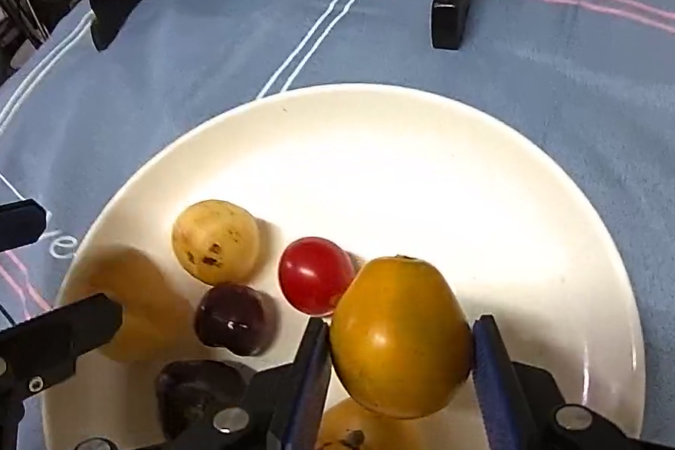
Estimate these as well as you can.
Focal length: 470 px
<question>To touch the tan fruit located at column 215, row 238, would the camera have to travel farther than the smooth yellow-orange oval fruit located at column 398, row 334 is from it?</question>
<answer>yes</answer>
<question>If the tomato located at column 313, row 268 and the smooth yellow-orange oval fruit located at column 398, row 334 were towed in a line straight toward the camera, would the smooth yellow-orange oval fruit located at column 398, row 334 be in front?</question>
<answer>yes</answer>
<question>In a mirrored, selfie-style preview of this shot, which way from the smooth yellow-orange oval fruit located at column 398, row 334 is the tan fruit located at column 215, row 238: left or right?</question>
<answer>right</answer>
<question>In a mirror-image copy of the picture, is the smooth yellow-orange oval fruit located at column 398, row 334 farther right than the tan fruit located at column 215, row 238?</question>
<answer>no</answer>
